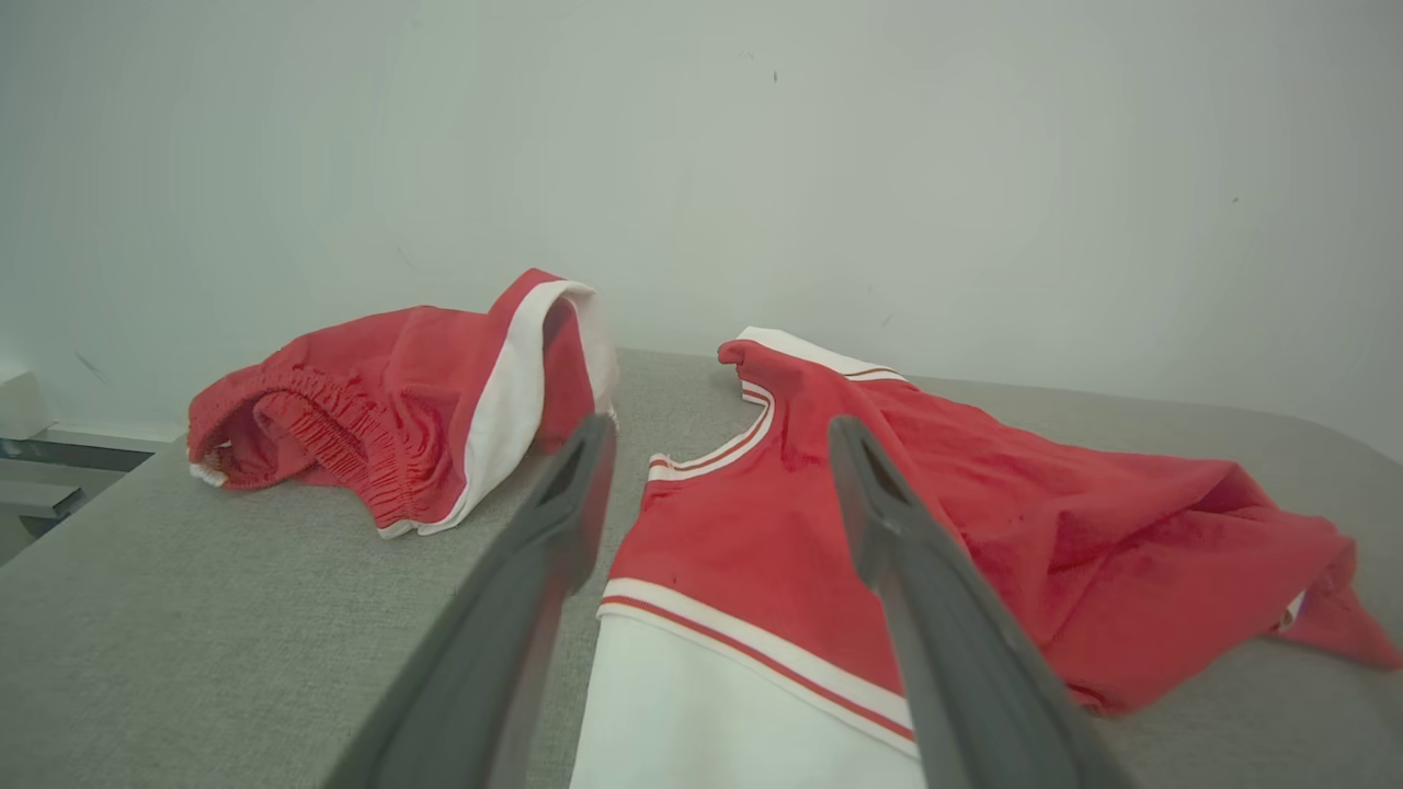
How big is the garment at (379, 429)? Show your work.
True size ~ 21.5 cm
Edges: (205, 479), (615, 363)
Size in the image = sqrt((615 - 205)**2 + (479 - 363)**2) = 426 px
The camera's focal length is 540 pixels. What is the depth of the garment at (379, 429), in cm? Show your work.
Distance = focal length * true size / size in the image = 540 * 21.5 / 426 = 27.3 cm
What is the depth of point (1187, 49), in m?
0.53
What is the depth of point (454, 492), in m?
0.26
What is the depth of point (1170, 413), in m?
0.48
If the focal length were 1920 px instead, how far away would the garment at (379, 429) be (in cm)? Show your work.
Distance = focal length * true size / size in the image = 1920 * 21.5 / 426 = 96.9 cm
